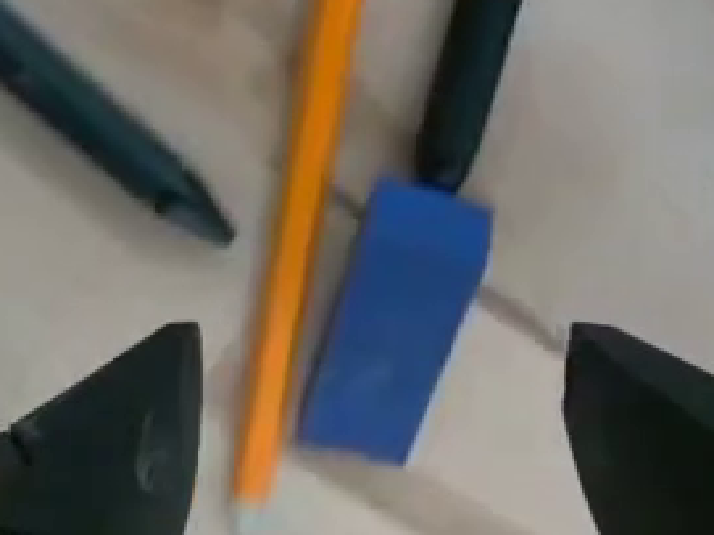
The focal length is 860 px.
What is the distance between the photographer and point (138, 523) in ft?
0.253

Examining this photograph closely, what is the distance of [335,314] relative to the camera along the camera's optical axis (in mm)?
149

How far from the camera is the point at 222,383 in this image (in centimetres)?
15.3

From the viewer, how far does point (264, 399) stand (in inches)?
6.03

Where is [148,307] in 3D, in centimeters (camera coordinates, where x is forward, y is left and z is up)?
(14.7, 3.6, -0.7)

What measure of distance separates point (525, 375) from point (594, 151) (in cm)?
4.2

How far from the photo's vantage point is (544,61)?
0.139 metres

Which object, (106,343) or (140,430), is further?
(106,343)

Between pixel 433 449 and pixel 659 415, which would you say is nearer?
pixel 659 415

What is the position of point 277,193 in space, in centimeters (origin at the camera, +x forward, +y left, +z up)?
(14.2, 1.3, 1.2)

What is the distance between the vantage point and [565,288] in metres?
0.152

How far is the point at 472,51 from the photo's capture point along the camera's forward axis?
0.134 metres

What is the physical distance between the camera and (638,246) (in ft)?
0.495

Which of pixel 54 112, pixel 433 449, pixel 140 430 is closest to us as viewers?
pixel 140 430

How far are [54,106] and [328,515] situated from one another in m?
0.089

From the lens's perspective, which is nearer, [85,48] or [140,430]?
[140,430]

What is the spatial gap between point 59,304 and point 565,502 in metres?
0.100

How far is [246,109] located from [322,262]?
29 millimetres

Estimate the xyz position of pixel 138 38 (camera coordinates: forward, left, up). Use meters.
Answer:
(0.132, 0.034, 0.036)

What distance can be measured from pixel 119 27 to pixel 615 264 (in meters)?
0.092

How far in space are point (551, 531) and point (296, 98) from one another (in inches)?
3.78

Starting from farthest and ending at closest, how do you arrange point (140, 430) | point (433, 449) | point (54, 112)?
point (433, 449) → point (54, 112) → point (140, 430)

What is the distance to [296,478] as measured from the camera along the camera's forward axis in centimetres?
16.0
